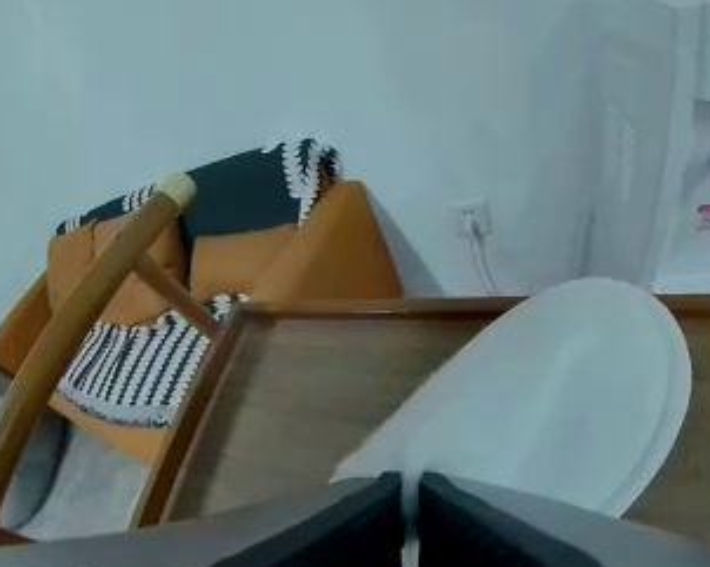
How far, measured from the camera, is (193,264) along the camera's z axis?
3.174 ft

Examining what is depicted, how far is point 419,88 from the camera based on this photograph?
2.068 ft

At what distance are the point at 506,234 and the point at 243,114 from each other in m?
0.694

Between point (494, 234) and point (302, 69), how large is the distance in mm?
567

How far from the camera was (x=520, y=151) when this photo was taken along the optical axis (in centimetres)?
63.7

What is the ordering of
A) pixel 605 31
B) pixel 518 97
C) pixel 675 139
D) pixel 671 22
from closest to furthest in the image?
pixel 671 22 < pixel 675 139 < pixel 605 31 < pixel 518 97

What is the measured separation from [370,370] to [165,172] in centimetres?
107.9

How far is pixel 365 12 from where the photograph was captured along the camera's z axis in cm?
56.1

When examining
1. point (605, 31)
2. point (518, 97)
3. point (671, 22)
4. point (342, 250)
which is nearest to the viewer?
point (671, 22)

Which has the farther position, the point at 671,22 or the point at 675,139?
the point at 675,139

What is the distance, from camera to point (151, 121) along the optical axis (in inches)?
36.22

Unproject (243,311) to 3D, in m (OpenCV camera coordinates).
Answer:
(-0.110, 0.027, 0.347)

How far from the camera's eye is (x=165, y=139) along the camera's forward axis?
952mm

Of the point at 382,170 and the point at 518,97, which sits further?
the point at 382,170

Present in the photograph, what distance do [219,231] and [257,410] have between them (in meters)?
0.788

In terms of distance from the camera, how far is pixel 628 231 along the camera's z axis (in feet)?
1.451

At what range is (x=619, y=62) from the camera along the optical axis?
359 mm

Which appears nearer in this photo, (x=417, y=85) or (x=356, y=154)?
(x=417, y=85)

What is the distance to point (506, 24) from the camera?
0.487 metres

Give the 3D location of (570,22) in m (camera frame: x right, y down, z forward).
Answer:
(0.332, -0.434, 0.440)

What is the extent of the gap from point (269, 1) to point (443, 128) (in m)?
0.429

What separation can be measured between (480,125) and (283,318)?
553mm

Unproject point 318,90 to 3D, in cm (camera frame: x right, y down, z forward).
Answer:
(-8.4, -40.6, 70.8)
